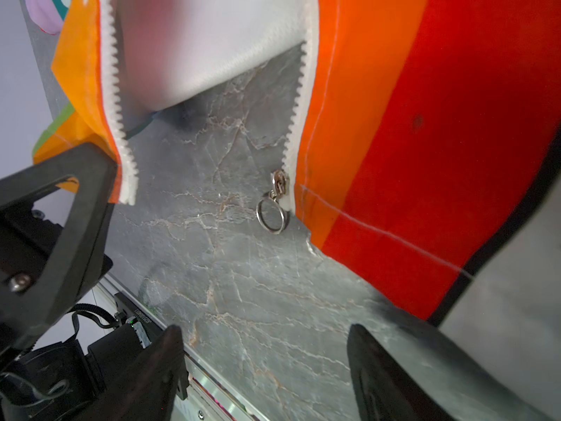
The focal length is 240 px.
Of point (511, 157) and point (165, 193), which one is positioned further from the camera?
point (165, 193)

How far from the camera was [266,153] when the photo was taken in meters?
0.122

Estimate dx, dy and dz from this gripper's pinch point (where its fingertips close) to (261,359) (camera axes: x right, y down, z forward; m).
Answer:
(-0.007, 0.055, 0.080)

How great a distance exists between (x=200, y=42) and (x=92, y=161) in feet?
0.241

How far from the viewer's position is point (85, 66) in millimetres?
91

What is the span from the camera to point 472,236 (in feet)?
0.214

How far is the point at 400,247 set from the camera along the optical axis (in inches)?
3.08

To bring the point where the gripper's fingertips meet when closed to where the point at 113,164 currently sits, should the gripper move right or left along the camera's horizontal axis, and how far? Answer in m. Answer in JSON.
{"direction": "left", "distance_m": 0.070}

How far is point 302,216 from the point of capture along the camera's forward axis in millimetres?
108

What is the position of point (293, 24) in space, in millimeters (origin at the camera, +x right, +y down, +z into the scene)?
(5, -66, 87)

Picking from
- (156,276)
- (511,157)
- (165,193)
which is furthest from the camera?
(156,276)

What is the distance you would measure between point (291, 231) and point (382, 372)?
6.8 cm

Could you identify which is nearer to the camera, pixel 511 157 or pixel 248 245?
pixel 511 157

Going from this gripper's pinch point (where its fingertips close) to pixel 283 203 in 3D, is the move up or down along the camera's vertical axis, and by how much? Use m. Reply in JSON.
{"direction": "up", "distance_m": 0.051}

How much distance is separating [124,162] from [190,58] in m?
0.059

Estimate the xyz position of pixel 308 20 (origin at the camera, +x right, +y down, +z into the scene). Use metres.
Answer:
(0.009, -0.063, 0.082)

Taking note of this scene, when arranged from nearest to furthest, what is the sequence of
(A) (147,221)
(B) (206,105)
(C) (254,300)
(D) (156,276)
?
(B) (206,105), (C) (254,300), (A) (147,221), (D) (156,276)

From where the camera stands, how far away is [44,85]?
0.377 m

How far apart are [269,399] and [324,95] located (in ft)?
0.654

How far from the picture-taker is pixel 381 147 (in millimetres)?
73

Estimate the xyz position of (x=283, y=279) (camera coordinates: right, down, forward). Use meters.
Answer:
(0.001, 0.037, 0.139)

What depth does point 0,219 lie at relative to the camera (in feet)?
0.345

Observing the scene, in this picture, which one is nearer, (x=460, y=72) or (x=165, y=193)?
(x=460, y=72)

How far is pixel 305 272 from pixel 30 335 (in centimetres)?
13.0

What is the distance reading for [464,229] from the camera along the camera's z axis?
0.066 m

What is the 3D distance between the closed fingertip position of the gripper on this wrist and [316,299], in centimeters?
4.2

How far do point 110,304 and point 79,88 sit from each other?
1.591 ft
